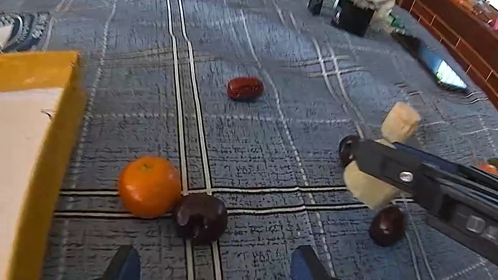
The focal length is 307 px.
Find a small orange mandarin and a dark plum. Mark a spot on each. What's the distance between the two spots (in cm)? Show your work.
Small orange mandarin: pixel (149, 187), depth ≈ 15.8 cm
Dark plum: pixel (201, 218), depth ≈ 15.7 cm
Offset in the image plane ≈ 3.2 cm
Depth offset = 15.8 - 15.7 = 0.1 cm
Straight-line distance = √(offset in the image plane² + depth offset²) = √(3.2² + 0.1²) = 3.2 cm
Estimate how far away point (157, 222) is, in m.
0.173
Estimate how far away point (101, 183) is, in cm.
18.3
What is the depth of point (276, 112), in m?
0.250
